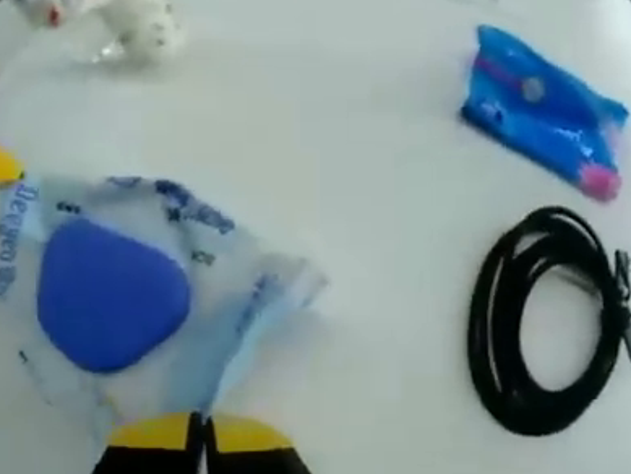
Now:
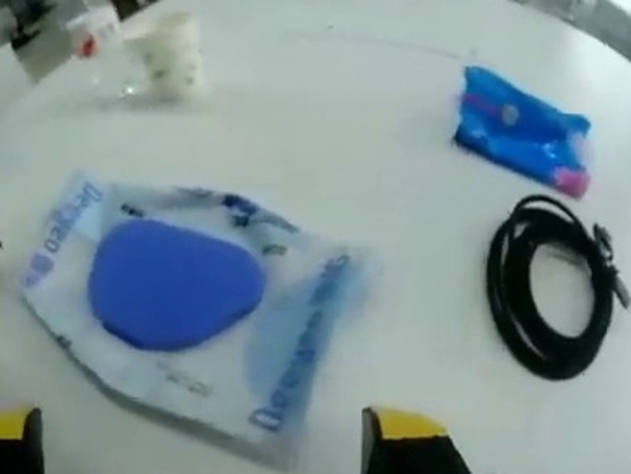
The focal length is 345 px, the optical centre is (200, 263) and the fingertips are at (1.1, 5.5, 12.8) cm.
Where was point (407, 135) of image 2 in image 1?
[400, 105]
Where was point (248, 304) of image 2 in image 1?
[172, 324]
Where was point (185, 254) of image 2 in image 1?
[116, 264]
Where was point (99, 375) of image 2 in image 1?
[50, 395]
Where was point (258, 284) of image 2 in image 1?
[183, 301]
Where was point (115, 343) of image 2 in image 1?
[61, 361]
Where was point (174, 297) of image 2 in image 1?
[105, 316]
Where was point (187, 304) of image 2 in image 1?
[115, 324]
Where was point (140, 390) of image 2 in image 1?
[79, 412]
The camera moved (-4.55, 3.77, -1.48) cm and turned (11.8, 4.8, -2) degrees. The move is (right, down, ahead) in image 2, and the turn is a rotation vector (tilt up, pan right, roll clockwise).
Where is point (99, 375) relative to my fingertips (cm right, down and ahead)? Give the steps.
Same point in image 1: (50, 395)
Lens distortion: too large to triangulate
Estimated depth: about 16.4 cm
Right of the camera: about -5.1 cm
Down from the camera: about 5.7 cm
Offset = (right, down, depth) - fingertips = (-5.1, 5.7, 16.4) - (1.1, 5.5, 12.8) = (-6.2, 0.2, 3.6) cm
Would the fingertips close on that exact spot? no
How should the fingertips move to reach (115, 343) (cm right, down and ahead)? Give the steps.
Same point in image 1: (61, 361)
Lens distortion: too large to triangulate
Estimated depth: about 17.6 cm
Right of the camera: about -4.5 cm
Down from the camera: about 4.2 cm
Offset = (right, down, depth) - fingertips = (-4.5, 4.2, 17.6) - (1.1, 5.5, 12.8) = (-5.6, -1.3, 4.8) cm
Would the fingertips close on that exact spot? no
